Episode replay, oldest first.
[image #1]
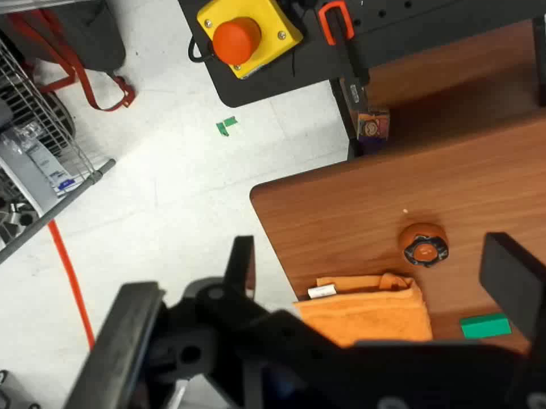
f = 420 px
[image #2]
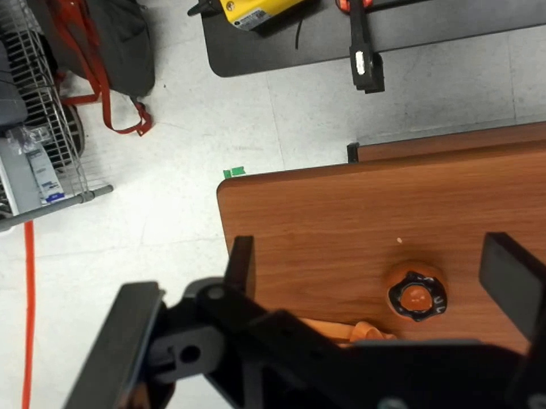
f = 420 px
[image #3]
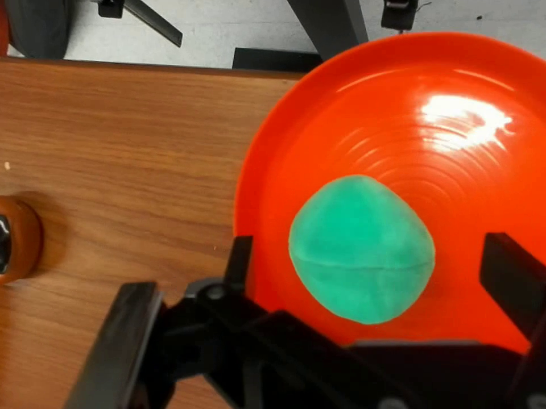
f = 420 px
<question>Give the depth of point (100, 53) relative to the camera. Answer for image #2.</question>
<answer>119.3 cm.</answer>
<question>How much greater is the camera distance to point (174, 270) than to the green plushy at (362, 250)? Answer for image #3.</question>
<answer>Point (174, 270) sits 10.1 cm further back.</answer>
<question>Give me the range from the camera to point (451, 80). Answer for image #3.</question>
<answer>About 21.2 cm from the camera.</answer>
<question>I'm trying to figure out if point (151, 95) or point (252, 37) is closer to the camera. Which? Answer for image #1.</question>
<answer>The closer one is point (252, 37).</answer>
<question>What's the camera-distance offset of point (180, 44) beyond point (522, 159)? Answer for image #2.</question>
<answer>Point (180, 44) sits 90.8 cm further back.</answer>
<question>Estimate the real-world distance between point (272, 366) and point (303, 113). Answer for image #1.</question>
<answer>approx 128.2 cm</answer>
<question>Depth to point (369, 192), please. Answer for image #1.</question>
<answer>52.6 cm.</answer>
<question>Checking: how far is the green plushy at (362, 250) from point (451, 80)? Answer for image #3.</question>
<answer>Around 10.7 cm.</answer>
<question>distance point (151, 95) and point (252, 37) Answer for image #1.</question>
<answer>Looks like 109.2 cm.</answer>
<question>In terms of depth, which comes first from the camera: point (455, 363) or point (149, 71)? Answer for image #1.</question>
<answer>Point (455, 363), I think.</answer>
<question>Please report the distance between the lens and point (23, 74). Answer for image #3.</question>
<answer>I'd estimate 31.3 cm.</answer>
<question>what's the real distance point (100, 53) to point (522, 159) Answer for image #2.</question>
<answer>Around 115.3 cm.</answer>
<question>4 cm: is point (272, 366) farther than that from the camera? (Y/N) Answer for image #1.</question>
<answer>Y.</answer>
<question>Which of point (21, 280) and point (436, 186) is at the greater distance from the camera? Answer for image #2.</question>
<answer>That would be point (21, 280).</answer>
